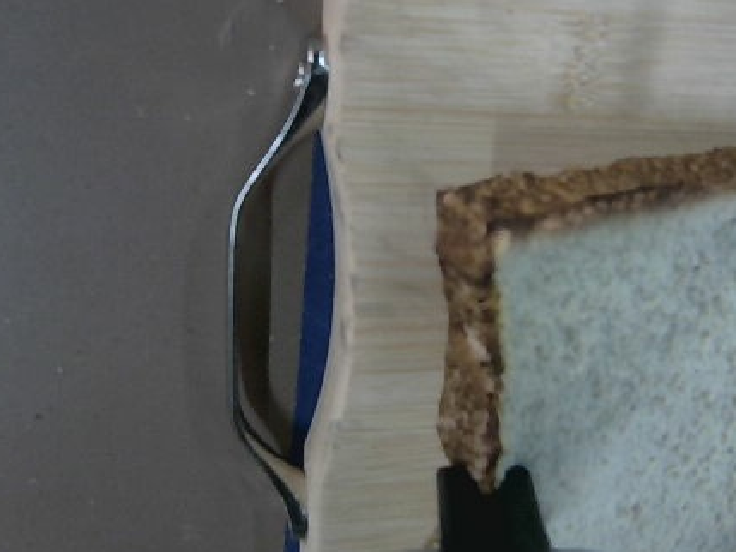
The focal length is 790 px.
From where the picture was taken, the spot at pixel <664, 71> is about 0.159 m away.
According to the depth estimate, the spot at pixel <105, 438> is 0.189 m from the camera.
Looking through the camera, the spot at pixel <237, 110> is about 0.160 m away.
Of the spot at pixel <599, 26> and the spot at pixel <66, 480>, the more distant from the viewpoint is the spot at pixel <66, 480>.
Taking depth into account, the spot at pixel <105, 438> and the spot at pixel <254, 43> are 0.096 m apart.
